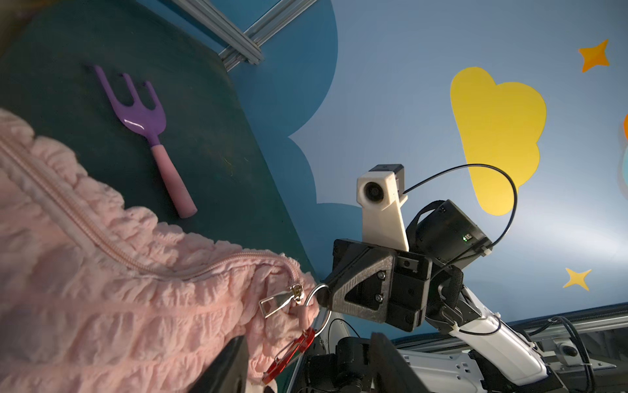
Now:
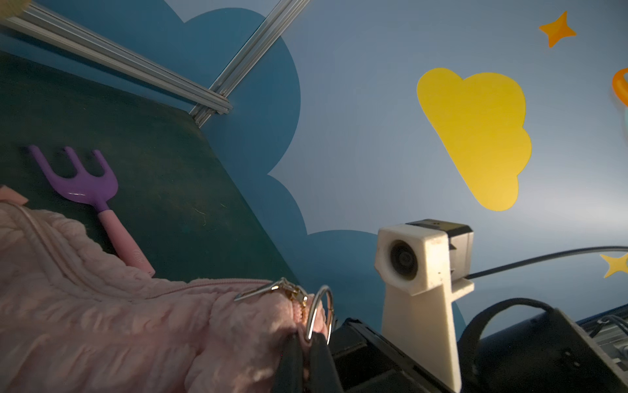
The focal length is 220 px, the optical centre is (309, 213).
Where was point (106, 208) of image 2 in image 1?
[158, 143]
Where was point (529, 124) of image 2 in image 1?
[543, 142]
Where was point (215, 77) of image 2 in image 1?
[252, 22]
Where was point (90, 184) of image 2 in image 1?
[144, 116]
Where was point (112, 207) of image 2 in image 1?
[162, 142]
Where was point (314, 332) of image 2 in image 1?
on the gripper
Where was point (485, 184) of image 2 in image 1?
[489, 188]
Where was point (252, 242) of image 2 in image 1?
[268, 199]
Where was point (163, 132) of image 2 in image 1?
[197, 73]
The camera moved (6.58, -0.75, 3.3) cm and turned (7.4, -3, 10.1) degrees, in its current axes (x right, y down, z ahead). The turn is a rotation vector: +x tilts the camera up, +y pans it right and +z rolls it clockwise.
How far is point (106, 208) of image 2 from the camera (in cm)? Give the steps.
In image 1: (158, 143)
Lens distortion: small
Without the rotation = (158, 143) rotated by (-7.4, 3, -10.1) degrees = (171, 200)
Shift in x = 171 − 106 = 65 px
Pixels from centre = 171 − 309 = -138 px
Depth = (focal length × move right − pixels from centre × move ahead) ÷ shift = (220 × 6.58 − (-138) × 3.3) ÷ 65 = (1447.6 − (-455.4)) ÷ 65 = 1903 ÷ 65 = 29.3 cm
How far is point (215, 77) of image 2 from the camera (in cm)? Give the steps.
In image 1: (252, 22)
Lens distortion: small, but non-square pixels can throw off triangulation
Depth ≈ 57.4 cm
